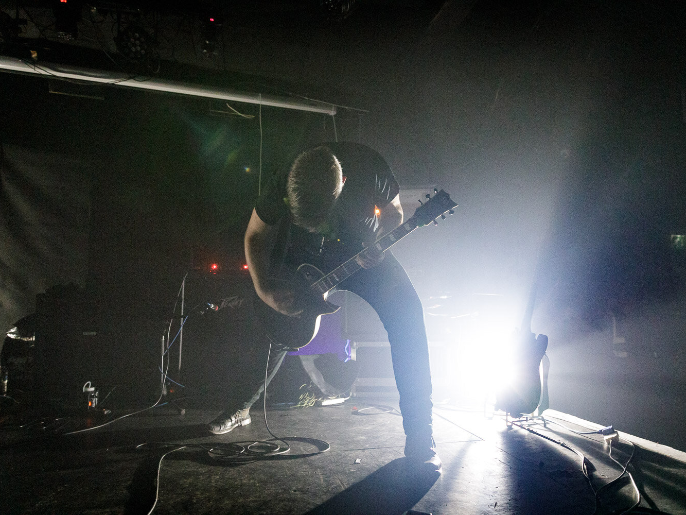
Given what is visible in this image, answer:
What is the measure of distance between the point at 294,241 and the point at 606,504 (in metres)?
1.92

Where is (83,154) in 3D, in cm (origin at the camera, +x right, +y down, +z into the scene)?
(-348, -139, 549)

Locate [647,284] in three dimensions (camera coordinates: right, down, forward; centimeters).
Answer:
(560, 50, 708)

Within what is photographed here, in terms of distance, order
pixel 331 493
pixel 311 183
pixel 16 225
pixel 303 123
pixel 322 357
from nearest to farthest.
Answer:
pixel 331 493, pixel 311 183, pixel 322 357, pixel 16 225, pixel 303 123

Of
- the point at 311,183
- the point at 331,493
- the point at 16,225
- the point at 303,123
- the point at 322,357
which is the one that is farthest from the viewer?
the point at 303,123

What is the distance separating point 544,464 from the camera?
74.3 inches

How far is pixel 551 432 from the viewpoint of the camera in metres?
2.50

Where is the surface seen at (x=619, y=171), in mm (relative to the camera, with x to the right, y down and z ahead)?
(4301, -1339, 5993)

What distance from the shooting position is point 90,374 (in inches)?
152

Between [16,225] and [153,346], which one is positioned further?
[16,225]

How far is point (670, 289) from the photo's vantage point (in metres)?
6.94

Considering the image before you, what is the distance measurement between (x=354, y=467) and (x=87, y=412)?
2642 mm

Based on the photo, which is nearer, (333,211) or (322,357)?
(333,211)

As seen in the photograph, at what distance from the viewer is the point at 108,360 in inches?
155

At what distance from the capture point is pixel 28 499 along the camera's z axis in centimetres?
157

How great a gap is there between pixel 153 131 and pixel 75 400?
3.79 m

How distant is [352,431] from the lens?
2.61 metres

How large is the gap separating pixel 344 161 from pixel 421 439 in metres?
1.58

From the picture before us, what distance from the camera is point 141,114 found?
228 inches

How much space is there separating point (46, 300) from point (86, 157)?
243 centimetres

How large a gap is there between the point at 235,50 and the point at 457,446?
5.37 metres

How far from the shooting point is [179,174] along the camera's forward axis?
594 centimetres

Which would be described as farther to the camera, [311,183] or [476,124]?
[476,124]
